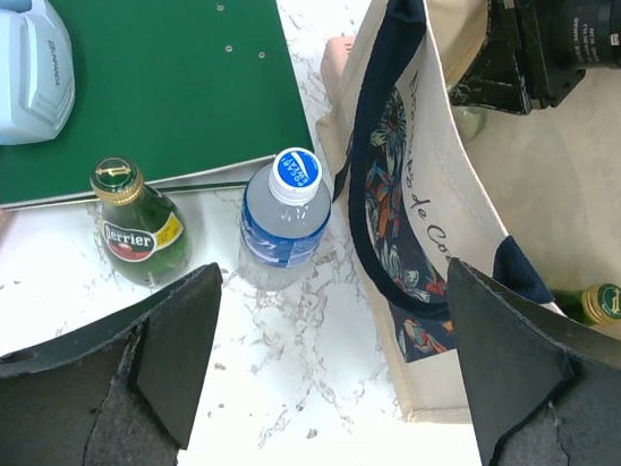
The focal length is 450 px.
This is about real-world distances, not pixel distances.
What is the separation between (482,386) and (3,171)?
17.42 inches

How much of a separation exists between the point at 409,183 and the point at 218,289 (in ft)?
0.634

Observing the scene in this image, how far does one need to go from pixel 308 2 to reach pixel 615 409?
0.620 m

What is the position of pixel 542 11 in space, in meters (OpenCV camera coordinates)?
(0.149, -0.143, 0.271)

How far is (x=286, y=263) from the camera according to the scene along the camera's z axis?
1.136ft

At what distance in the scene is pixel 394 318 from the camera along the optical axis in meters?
0.416

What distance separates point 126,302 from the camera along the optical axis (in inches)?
16.61

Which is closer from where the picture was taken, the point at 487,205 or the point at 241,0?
the point at 487,205

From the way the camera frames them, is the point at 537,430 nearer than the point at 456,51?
Yes

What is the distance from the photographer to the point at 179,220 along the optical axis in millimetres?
356

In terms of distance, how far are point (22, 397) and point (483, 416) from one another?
10.1cm

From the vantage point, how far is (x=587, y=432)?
65mm

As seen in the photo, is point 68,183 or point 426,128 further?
point 68,183

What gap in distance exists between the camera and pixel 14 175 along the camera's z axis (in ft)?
1.334

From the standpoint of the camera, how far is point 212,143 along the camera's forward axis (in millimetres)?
425

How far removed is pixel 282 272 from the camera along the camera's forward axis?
14.60 inches

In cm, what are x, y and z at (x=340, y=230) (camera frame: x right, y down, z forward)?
(3.3, -0.3, 48.0)

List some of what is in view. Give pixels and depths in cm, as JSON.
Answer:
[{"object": "green book", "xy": [139, 48], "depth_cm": 45.2}]
